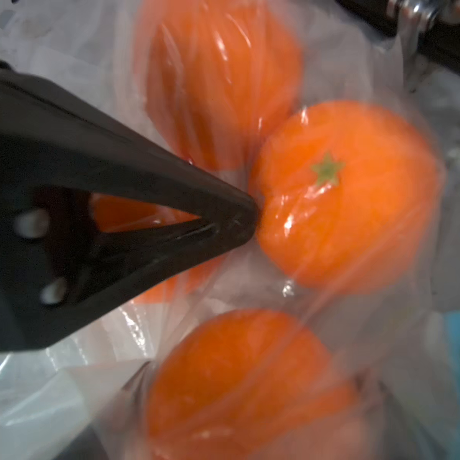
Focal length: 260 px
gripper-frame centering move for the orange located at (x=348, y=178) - Right: 32 mm / up: 62 mm.
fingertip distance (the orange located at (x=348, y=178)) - 75 mm.
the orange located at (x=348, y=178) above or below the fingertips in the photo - Above.
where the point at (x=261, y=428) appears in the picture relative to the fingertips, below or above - Below.
